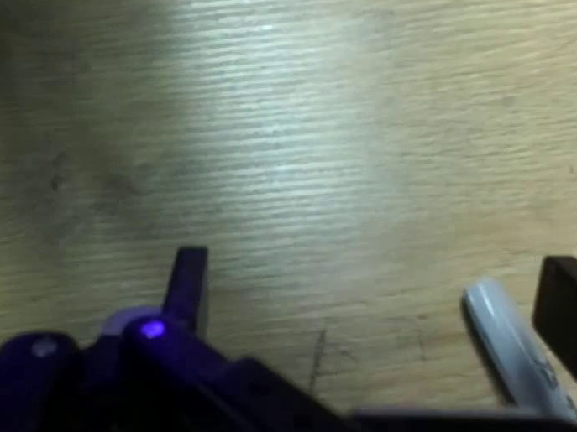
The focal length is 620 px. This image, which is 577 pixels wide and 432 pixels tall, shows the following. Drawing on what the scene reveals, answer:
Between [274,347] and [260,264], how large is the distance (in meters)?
0.030

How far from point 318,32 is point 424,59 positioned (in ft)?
0.139

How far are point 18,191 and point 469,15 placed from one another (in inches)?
7.38

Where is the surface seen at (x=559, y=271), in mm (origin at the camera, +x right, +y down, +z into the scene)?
(65, 13, 155)

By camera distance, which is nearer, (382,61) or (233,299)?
(233,299)

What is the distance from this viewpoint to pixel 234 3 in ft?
0.819

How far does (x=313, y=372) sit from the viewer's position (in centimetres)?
21.3

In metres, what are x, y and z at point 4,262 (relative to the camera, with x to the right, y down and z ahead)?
(-0.106, 0.018, 0.223)

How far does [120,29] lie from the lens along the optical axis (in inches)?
9.73

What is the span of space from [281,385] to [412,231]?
0.462 feet

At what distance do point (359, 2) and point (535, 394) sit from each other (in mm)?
158

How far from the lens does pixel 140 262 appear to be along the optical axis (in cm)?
22.2

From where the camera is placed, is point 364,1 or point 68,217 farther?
point 364,1

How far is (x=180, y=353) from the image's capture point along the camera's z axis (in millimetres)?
107

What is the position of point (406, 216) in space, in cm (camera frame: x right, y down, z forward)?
(4.2, 0.0, 22.6)

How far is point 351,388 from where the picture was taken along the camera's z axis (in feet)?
0.695

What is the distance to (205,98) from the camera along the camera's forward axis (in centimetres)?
23.9

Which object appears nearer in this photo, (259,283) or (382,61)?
(259,283)

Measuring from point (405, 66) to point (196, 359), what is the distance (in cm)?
17.1

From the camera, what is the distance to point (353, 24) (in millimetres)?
246

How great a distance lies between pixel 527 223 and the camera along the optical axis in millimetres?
225
